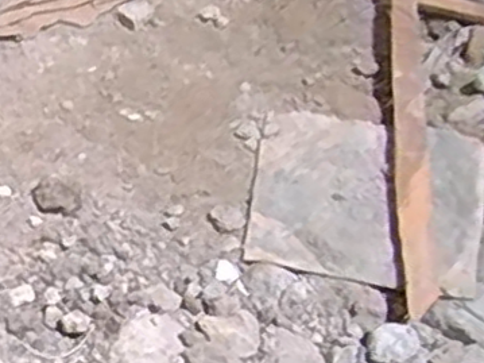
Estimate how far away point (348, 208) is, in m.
0.526
